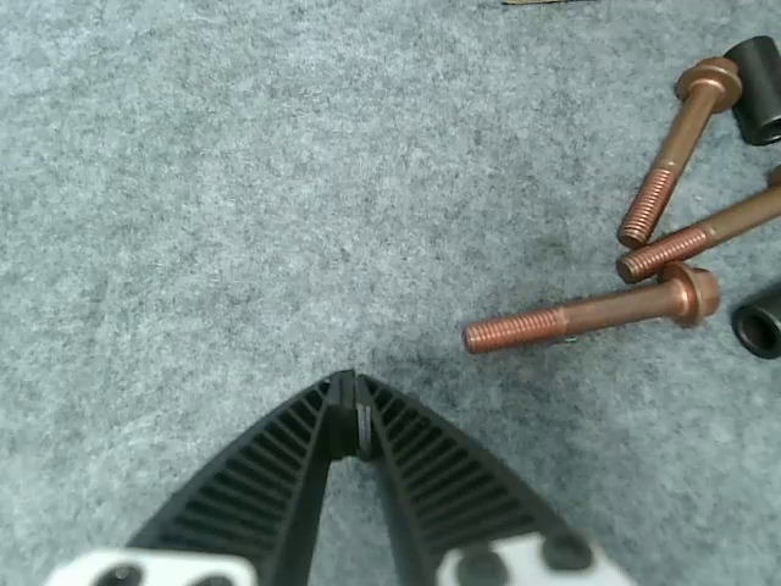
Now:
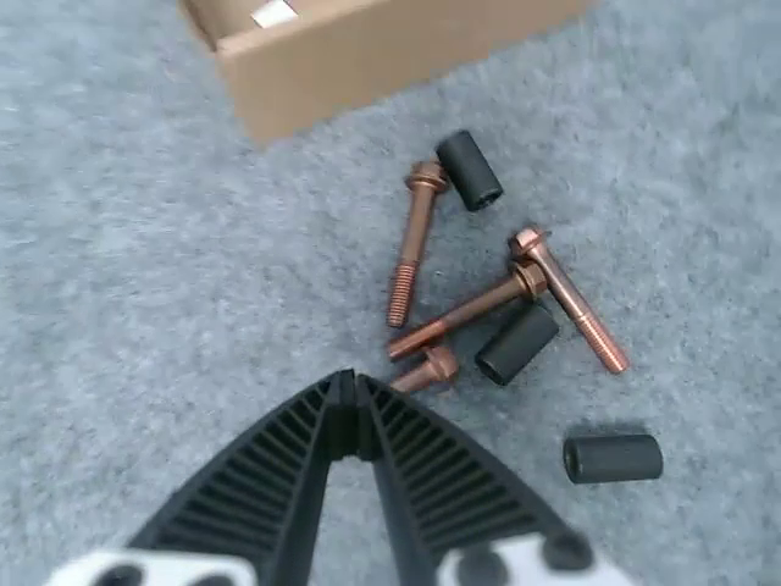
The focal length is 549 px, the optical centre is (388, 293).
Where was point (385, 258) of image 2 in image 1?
[630, 163]
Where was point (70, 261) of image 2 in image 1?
[253, 61]
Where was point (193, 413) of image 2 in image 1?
[346, 268]
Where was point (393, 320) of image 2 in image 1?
[634, 230]
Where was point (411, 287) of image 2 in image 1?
[665, 199]
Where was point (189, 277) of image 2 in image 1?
[384, 117]
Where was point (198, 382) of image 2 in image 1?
[362, 235]
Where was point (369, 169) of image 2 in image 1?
[629, 62]
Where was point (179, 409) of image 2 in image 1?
[331, 258]
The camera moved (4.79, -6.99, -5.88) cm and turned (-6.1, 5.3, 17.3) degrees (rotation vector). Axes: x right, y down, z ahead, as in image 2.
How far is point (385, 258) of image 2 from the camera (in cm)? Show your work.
Match in image 1: (630, 163)
Lens distortion: small
Without the rotation = (630, 163) rotated by (6.1, -5.3, -17.3) degrees = (522, 46)
Shift in y = 46 - 258 = -212 px
Pixels from centre = 46 - 293 = -247 px
Depth = (focal length * move down - pixels from centre * move ahead) / shift = (549 * (-6.99) - (-247) * (-5.88)) / (-212) = (-3837.51 - 1452.36) / (-212) = -5289.87 / (-212) = 25.0 cm
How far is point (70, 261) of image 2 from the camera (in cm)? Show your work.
Match in image 1: (253, 61)
Lens distortion: small
Without the rotation = (253, 61) rotated by (6.1, -5.3, -17.3) degrees = (112, 44)
Shift in y = 44 - 261 = -217 px
Pixels from centre = 44 - 293 = -249 px
Depth = (focal length * move down - pixels from centre * move ahead) / shift = (549 * (-6.99) - (-249) * (-5.88)) / (-217) = (-3837.51 - 1464.12) / (-217) = -5301.63 / (-217) = 24.4 cm
